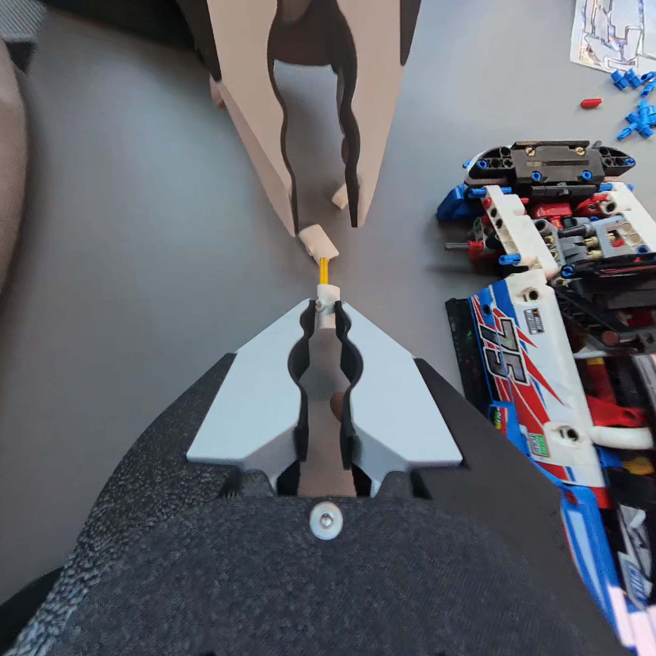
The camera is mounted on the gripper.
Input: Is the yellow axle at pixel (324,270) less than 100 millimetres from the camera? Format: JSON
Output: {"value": false}
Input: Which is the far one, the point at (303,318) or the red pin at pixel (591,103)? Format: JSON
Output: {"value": "red pin at pixel (591,103)"}
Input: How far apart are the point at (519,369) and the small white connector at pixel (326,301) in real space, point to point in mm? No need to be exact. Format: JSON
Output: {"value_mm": 103}
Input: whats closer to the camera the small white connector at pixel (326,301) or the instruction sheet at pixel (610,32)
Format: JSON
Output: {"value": "small white connector"}
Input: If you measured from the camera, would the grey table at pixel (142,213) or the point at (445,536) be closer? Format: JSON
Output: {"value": "point at (445,536)"}
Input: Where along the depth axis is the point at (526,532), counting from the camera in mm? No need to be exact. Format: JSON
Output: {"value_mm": 52}
